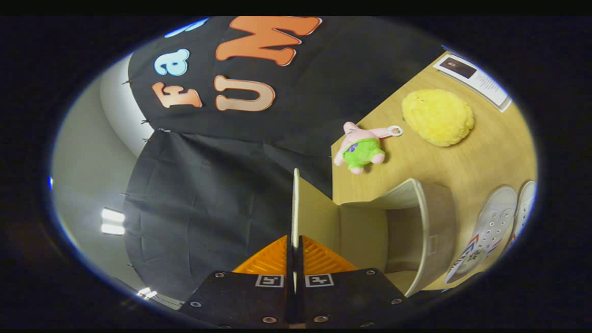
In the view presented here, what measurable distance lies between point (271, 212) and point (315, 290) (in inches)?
41.63

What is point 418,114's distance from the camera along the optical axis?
0.871ft

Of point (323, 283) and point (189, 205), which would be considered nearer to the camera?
point (323, 283)

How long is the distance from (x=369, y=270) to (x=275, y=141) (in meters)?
1.04

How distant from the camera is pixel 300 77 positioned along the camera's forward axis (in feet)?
1.90

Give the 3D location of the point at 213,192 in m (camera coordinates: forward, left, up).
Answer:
(0.938, 0.508, -0.175)

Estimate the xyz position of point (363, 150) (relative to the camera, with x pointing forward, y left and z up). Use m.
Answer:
(0.456, -0.194, 0.056)

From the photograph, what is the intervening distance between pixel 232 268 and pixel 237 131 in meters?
0.96

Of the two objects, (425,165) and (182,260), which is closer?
(425,165)

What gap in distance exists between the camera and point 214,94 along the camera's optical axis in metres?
0.64

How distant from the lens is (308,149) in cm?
114.1

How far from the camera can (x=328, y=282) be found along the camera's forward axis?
0.207 feet

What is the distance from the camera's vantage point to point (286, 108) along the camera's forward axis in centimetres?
76.8

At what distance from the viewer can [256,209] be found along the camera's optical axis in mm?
1021

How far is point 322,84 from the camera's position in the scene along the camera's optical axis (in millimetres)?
606

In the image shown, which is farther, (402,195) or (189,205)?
(189,205)

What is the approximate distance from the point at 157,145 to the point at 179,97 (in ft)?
1.51

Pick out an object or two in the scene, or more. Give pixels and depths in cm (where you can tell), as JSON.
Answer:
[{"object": "table", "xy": [494, 158]}, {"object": "beige storage box", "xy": [425, 228], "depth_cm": 14.3}, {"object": "yellow plush", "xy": [438, 116]}, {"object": "printed leaflet", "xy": [474, 77]}]
